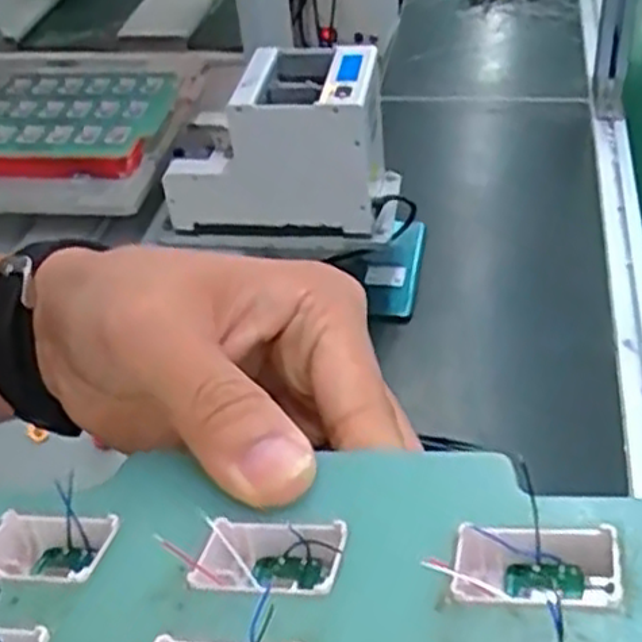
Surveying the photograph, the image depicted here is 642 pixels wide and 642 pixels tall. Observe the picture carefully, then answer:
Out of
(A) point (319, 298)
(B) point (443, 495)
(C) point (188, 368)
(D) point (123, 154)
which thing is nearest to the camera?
(B) point (443, 495)

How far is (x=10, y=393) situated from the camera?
0.932ft

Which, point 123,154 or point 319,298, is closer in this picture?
point 319,298

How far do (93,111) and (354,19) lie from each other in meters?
0.497

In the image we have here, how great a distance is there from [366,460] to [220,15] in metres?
1.290

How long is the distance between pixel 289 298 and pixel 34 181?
2.312 ft

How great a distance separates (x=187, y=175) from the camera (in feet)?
2.703

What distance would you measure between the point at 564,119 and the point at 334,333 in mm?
966

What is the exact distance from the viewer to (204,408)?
20.4 centimetres

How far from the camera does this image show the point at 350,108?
0.735 meters

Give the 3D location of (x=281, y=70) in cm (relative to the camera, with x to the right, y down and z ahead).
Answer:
(-3.8, -24.3, 82.8)

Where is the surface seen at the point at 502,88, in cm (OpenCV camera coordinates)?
(25.6, -32.9, 119.6)

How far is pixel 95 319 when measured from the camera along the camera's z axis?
0.741 feet

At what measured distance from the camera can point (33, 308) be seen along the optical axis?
271 mm

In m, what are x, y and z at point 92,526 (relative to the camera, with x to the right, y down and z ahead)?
(-0.054, 0.048, 0.206)

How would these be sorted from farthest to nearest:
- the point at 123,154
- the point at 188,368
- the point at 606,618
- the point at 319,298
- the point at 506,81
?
the point at 506,81 > the point at 123,154 > the point at 319,298 > the point at 188,368 > the point at 606,618

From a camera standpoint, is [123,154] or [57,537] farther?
[123,154]

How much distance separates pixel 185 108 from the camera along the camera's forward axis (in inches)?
38.11

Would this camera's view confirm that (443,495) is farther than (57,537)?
No

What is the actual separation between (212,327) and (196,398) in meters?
0.026

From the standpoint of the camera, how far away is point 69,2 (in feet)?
5.150

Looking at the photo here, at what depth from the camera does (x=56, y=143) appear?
86.7 centimetres

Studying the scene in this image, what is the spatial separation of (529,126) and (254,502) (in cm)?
104.6
